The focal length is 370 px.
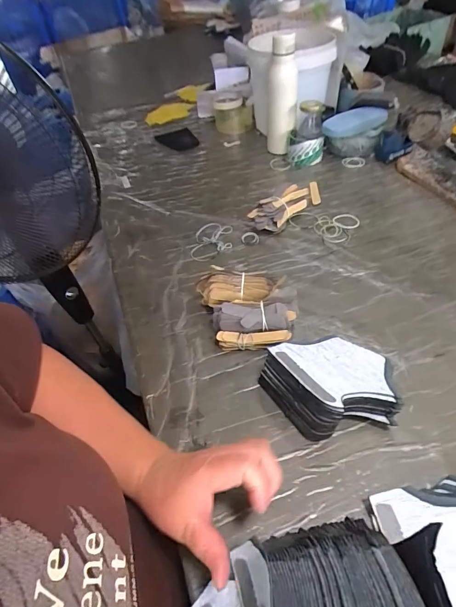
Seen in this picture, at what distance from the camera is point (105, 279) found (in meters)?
0.960

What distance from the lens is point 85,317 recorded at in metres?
0.907

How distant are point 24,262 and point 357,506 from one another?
64.9 cm

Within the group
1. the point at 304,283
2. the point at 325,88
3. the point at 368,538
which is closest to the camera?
the point at 368,538

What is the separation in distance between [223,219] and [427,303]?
1.290 feet

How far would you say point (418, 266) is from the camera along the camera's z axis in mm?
604

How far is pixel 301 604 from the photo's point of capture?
25.1 centimetres

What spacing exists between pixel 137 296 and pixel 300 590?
0.451 meters

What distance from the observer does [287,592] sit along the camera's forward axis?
0.263 m

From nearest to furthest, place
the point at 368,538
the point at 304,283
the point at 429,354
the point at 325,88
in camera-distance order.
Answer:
the point at 368,538, the point at 429,354, the point at 304,283, the point at 325,88

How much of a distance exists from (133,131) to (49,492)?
1.020 m

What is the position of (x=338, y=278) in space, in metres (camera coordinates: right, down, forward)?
(0.181, -0.042, 0.604)

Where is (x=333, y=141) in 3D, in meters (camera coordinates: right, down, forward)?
(0.237, -0.365, 0.826)

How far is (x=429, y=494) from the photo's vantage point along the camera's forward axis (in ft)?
1.158

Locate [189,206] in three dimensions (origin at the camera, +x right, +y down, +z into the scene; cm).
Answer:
(-8.2, -20.5, 77.7)

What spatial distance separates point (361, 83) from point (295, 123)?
0.246 metres

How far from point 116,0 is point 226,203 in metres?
2.048

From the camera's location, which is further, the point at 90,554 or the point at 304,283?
the point at 304,283

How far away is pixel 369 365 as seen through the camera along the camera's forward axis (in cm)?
43.1

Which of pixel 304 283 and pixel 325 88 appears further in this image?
pixel 325 88

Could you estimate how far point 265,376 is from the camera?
0.452m

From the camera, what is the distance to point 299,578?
0.875ft

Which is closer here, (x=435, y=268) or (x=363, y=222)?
(x=435, y=268)
